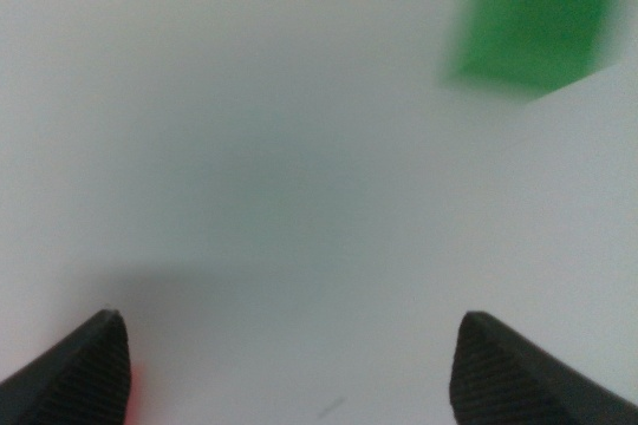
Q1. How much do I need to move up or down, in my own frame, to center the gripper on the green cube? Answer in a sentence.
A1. The green cube is 5.7 cm up.

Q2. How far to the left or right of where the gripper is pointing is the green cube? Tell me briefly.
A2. 10.7 cm right, roughly.

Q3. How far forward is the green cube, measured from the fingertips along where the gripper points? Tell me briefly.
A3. 13.8 cm.

